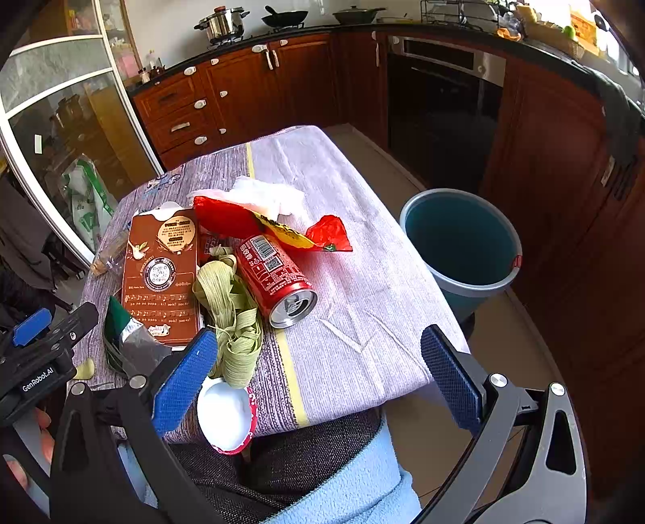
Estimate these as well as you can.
Pixel (389, 130) closer than pixel (422, 426)? (yes/no)
no
Tell me if pixel (294, 377) is beyond 50 cm from the camera. (yes/no)
no
Depth to pixel (378, 102), please.
105.4 cm
Tell me the distance from the viewpoint to pixel (303, 415).
19.7 cm
I want to know how far pixel (410, 277) is from the camera.
28.8 cm
How much distance separates the camera from pixel (240, 134)?
136.6 cm
